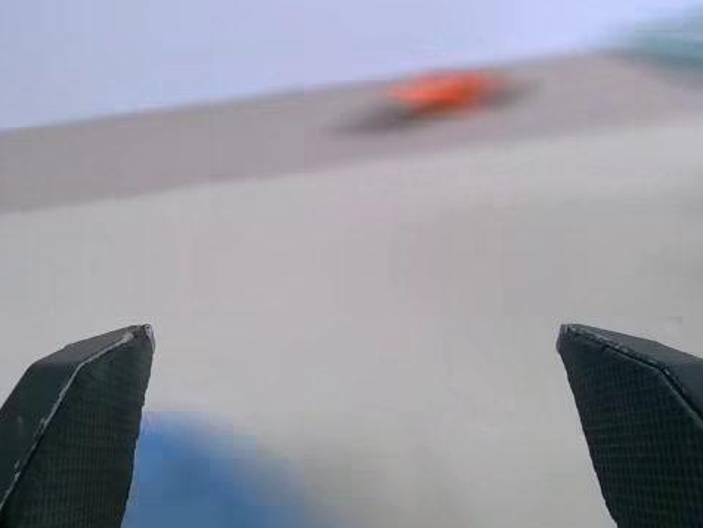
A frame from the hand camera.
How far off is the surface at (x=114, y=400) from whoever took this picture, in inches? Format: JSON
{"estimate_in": 3.2}
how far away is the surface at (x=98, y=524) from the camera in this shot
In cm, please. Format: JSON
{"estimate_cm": 7.2}
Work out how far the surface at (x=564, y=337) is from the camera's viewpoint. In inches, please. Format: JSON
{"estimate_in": 4.1}
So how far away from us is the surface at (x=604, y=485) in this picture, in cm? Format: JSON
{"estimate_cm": 9.1}
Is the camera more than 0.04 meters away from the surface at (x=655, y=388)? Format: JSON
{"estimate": true}
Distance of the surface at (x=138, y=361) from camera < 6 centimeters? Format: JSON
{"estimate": false}
